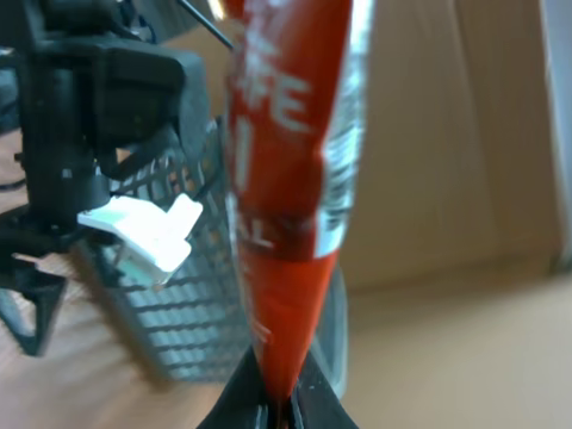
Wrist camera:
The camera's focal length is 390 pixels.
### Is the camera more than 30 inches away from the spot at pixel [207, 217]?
nope

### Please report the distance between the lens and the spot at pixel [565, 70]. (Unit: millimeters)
803

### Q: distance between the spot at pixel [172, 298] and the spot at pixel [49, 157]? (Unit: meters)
0.295

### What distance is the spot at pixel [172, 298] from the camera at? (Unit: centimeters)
50.7

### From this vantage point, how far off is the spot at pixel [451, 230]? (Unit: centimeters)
88.7

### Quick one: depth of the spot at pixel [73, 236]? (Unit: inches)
10.5

